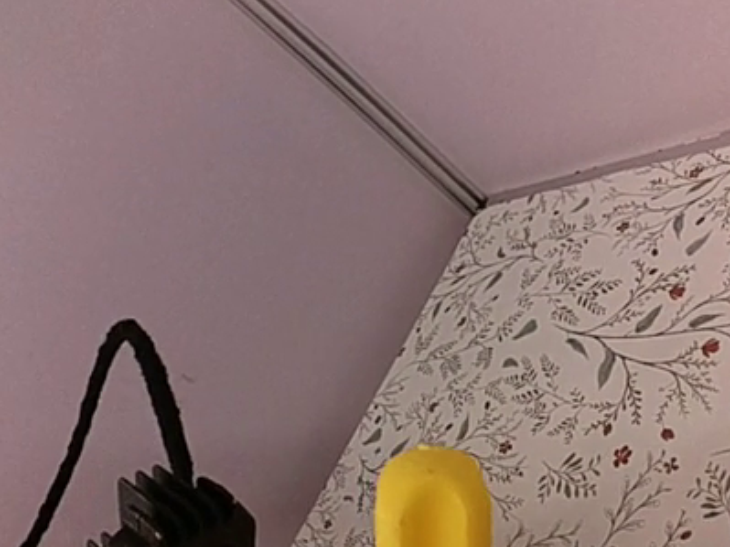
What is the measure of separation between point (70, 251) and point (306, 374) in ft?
1.073

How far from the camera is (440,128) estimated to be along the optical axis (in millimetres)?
830

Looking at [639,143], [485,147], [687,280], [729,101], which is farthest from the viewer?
[485,147]

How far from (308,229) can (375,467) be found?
316 mm

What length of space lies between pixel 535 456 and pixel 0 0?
2.536ft

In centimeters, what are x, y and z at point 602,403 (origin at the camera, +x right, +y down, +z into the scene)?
(19.0, 10.5, 46.9)

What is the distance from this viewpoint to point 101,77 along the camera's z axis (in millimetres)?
689

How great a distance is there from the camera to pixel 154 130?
2.354 ft

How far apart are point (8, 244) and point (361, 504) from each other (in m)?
0.484

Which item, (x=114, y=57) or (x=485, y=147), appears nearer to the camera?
(x=114, y=57)

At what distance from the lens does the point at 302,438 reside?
77.2cm

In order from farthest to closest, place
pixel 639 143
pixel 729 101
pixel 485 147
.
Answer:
1. pixel 485 147
2. pixel 639 143
3. pixel 729 101

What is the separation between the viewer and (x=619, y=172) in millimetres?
649

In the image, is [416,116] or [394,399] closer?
[394,399]

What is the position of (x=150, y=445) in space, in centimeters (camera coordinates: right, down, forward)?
(-25.3, 19.9, 68.6)

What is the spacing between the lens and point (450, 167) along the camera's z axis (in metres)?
0.890

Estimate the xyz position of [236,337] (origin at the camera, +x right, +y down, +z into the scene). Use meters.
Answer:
(-0.156, 0.077, 0.747)

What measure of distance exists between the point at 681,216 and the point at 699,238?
4.1cm

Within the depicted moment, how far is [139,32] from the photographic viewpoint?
715 mm

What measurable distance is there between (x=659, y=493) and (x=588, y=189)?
399 millimetres

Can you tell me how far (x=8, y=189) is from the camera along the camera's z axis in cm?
62.8

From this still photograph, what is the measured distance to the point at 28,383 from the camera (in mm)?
623

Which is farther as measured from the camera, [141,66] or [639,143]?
[141,66]
